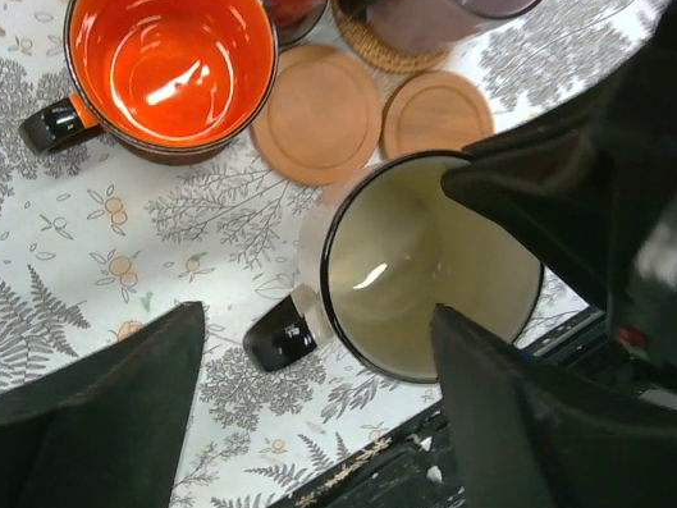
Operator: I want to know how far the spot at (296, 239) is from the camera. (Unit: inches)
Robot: It's roughly 13.2 inches from the lens.
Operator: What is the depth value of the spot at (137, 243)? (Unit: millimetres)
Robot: Maybe 302 millimetres.
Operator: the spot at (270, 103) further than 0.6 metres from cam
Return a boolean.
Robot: False
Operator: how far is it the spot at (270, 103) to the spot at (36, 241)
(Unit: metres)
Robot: Around 0.161 metres.
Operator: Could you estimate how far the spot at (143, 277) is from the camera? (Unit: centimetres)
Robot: Depth: 30.5 centimetres.
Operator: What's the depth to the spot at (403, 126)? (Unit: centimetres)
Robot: About 34.7 centimetres.
